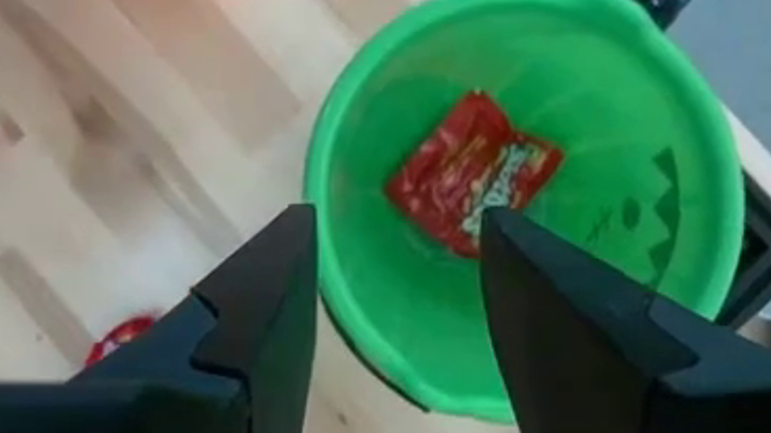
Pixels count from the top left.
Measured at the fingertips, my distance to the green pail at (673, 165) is 0.217 meters.
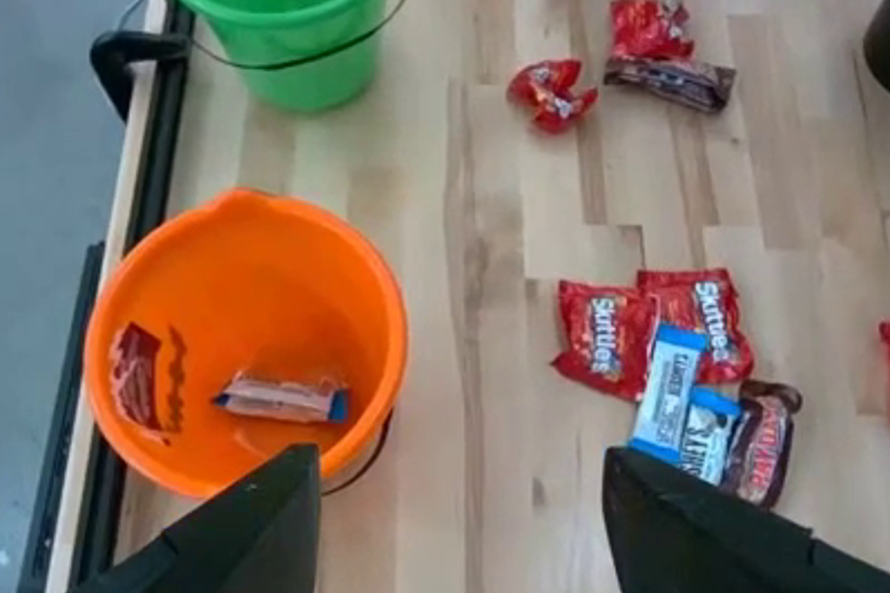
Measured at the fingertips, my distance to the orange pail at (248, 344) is 0.399 meters.
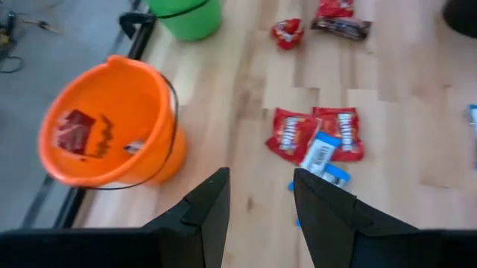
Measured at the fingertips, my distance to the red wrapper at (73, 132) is 0.321 meters.
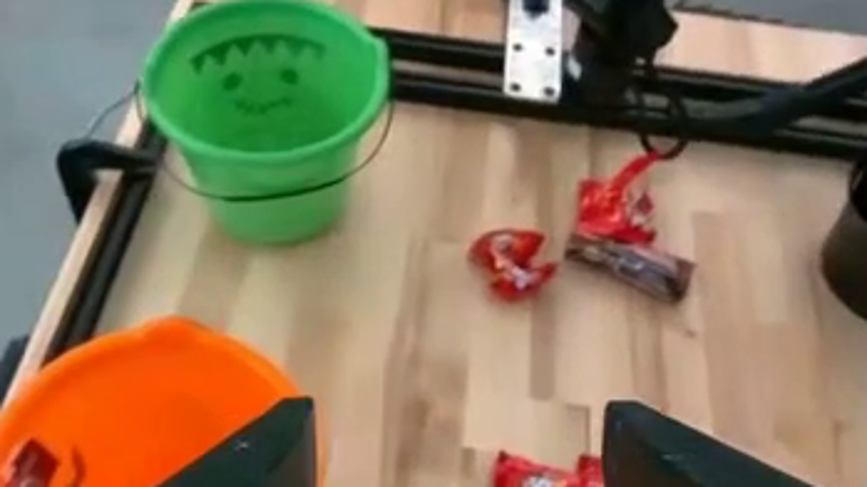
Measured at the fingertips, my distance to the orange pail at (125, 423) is 0.402 meters.
